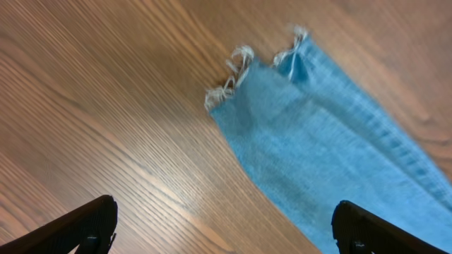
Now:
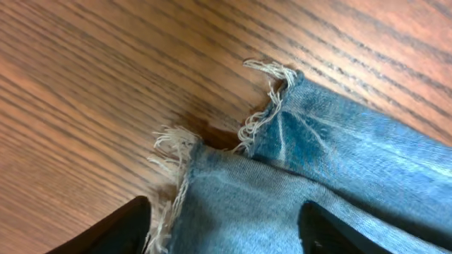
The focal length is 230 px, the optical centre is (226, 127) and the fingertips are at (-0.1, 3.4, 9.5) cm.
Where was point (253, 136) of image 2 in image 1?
[280, 61]
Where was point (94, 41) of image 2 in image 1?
out of view
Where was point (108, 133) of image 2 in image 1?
[209, 43]
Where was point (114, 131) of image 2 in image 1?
[213, 42]
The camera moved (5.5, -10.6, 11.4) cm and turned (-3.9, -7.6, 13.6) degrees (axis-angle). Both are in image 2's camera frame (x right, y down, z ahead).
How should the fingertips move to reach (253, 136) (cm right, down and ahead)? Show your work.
Match in image 1: (280, 61)
Lens distortion: small
With the camera's turn undone = (280, 61) rotated by (3.9, 7.6, -13.6) degrees = (295, 26)
Parallax in y = 26 − 136 = -110 px
Pixels from centre = 26 − 127 = -101 px
Depth = (focal length × move down − pixels from centre × move ahead) / parallax = (230 × (-10.6) − (-101) × 11.4) / (-110) = (-2438 − (-1151.4)) / (-110) = -1286.6 / (-110) = 11.7 cm
Right of the camera = (x − centre x) × depth / focal length = (253 − 226) × 11.7 / 230 = 1.4 cm
Down from the camera = (y − centre y) × depth / focal length = (136 − 127) × 11.7 / 230 = 0.5 cm
From the fingertips = (right, down, depth) − fingertips = (1.4, 0.5, 11.7) − (-0.1, 3.4, 9.5) = (1.5, -2.9, 2.2) cm
Between the fingers? no
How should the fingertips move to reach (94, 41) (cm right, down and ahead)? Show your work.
Match in image 1: out of view, so can't triangulate
Depth ≈ 10.8 cm
Right of the camera = (x − centre x) × depth / focal length = (94 − 226) × 10.8 / 230 = -6.2 cm
Down from the camera = (y − centre y) × depth / focal length = (41 − 127) × 10.8 / 230 = -4.0 cm
From the fingertips = (right, down, depth) − fingertips = (-6.2, -4.0, 10.8) − (-0.1, 3.4, 9.5) = (-6.1, -7.4, 1.3) cm
Between the fingers? no
